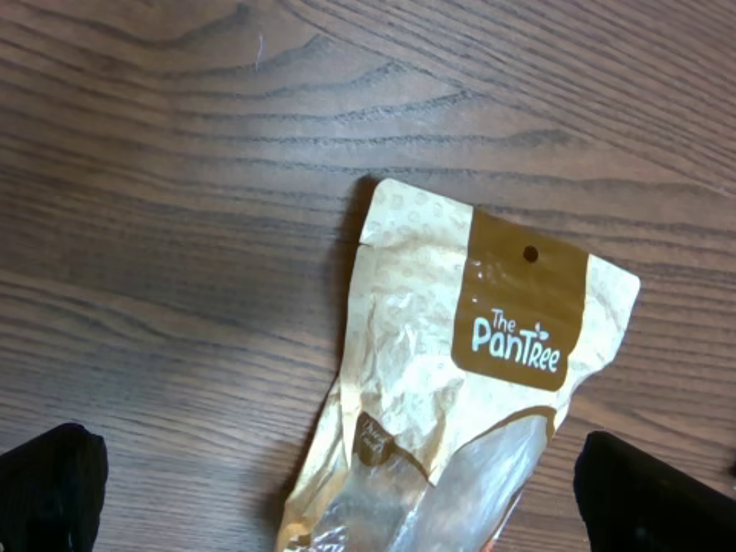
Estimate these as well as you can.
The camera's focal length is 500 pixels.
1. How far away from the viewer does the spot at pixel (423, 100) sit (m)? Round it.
~0.21 m.
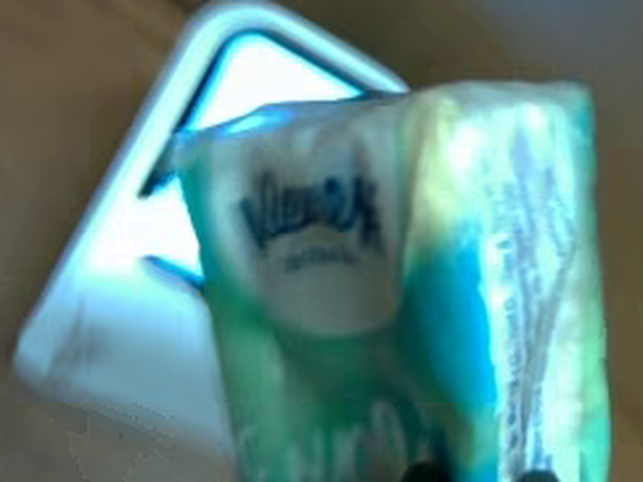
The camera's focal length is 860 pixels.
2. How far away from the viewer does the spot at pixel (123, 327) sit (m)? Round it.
~0.27 m.
